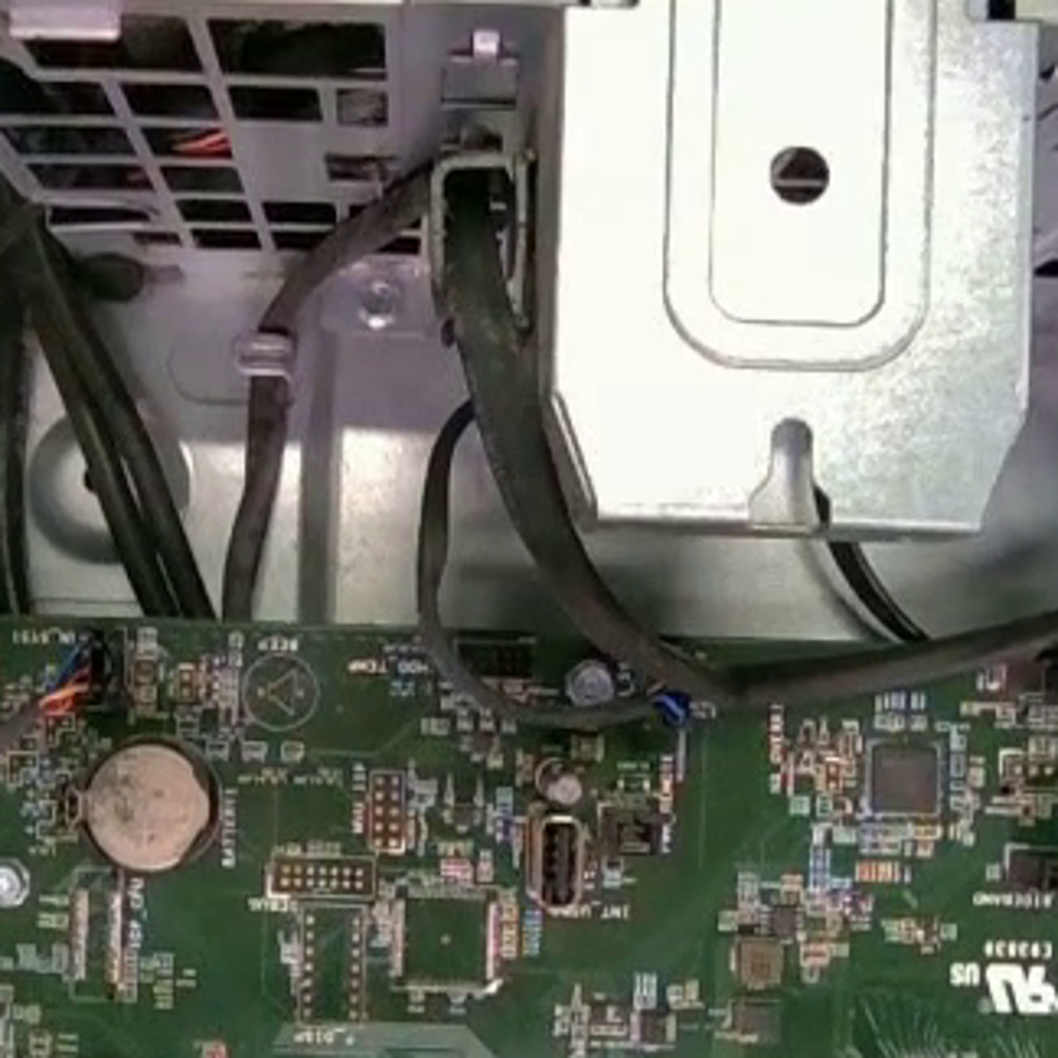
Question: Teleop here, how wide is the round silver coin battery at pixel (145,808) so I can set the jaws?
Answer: That'd be about 2.2 cm.

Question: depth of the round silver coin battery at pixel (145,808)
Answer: The round silver coin battery at pixel (145,808) sits about 20.5 cm away.

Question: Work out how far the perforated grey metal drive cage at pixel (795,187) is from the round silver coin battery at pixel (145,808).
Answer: Somewhere around 13.0 cm.

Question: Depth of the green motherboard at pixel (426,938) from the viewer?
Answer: It's about 21.1 cm away.

